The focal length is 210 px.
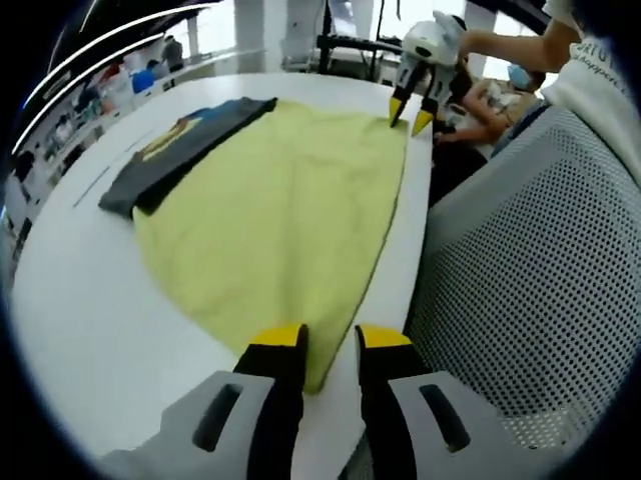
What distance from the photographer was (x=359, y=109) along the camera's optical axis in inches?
13.38

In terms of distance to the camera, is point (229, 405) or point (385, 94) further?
point (385, 94)

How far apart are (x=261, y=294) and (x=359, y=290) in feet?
0.216

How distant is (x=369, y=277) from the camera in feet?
0.485

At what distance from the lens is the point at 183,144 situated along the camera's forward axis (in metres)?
0.247

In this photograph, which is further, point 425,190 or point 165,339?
point 425,190

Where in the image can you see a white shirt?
(591, 70)

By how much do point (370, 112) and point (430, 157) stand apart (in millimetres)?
153

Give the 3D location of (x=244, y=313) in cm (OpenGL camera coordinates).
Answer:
(-5.5, -5.1, -12.5)

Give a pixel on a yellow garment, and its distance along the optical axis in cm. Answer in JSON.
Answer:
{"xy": [280, 200], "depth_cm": 18.6}

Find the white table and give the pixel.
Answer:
(80, 299)

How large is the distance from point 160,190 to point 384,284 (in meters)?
0.254

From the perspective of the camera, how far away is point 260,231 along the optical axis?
16.5 centimetres

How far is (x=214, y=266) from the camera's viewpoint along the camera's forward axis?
14.3 centimetres

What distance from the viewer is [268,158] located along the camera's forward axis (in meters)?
0.226

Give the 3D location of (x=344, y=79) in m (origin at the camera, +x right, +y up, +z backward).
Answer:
(0.043, 0.465, -0.511)

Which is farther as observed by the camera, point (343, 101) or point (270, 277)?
point (343, 101)

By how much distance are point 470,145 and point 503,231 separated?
2.932 ft

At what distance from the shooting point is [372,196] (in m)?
0.196

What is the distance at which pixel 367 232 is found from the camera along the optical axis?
6.73 inches
